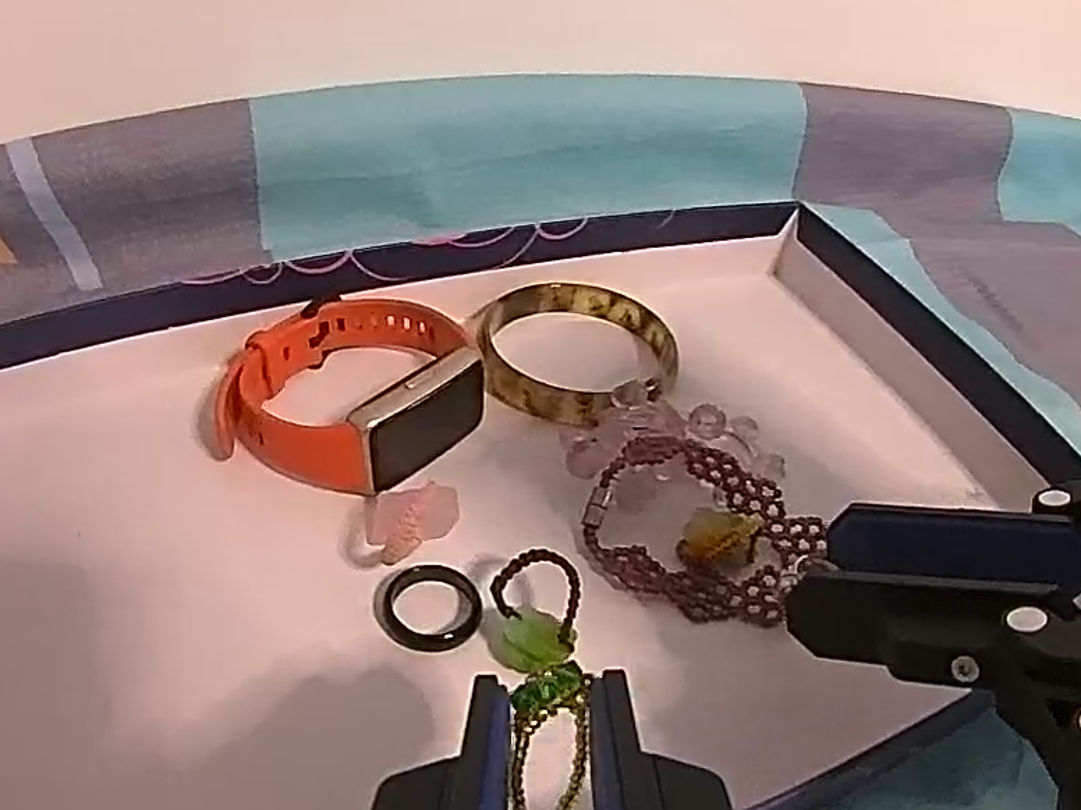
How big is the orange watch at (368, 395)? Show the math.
True size ≈ 6.8 cm
Opposite edges: (233, 360), (477, 424)
Size in pixels = sqrt((477 - 233)^2 + (424 - 360)^2) = 252 px
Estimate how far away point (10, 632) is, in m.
0.170
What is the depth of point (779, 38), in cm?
35.9
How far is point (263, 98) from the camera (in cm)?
28.9
